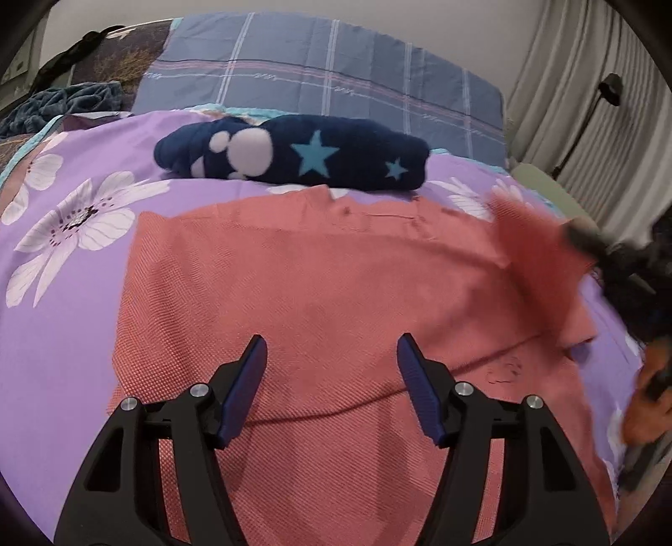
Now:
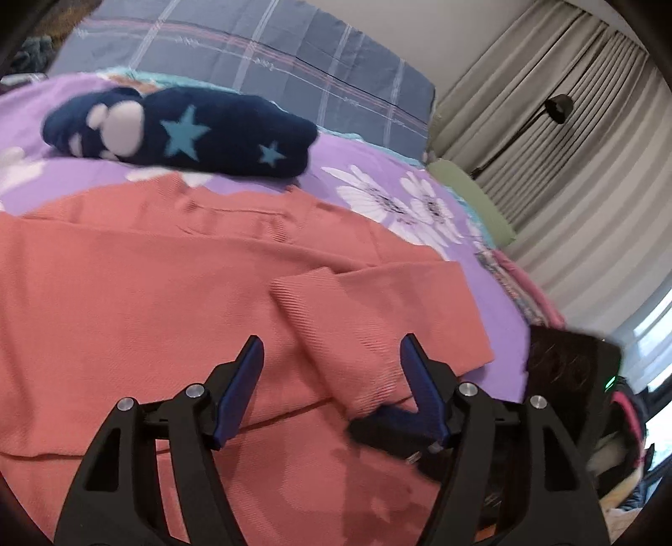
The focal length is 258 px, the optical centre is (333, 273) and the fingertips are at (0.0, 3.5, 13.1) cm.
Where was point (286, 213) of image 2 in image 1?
[420, 217]
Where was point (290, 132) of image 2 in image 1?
[408, 149]
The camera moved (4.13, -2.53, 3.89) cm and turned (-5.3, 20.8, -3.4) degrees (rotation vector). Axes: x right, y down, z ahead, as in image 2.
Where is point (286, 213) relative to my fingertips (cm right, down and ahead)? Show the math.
Match in image 1: (420, 217)
Lens distortion: too large to triangulate
Depth by eye ≈ 21.5 cm
Right of the camera = (x − centre x) × depth / focal length = (286 − 333) × 21.5 / 258 = -3.9 cm
Down from the camera = (y − centre y) × depth / focal length = (213 − 273) × 21.5 / 258 = -5.0 cm
From the fingertips = (right, down, depth) − fingertips = (-3.9, -5.0, 21.5) − (0.0, 3.5, 13.1) = (-3.9, -8.5, 8.4) cm
Between the fingers? no
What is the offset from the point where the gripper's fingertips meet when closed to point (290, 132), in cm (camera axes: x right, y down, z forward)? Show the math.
Match in image 1: (408, 149)
Lens distortion: too large to triangulate
Depth by eye ≈ 22.7 cm
Right of the camera ≈ -4.3 cm
Down from the camera ≈ -14.0 cm
From the fingertips = (right, down, depth) − fingertips = (-4.3, -14.0, 22.7) − (0.0, 3.5, 13.1) = (-4.3, -17.5, 9.6) cm
Between the fingers? no
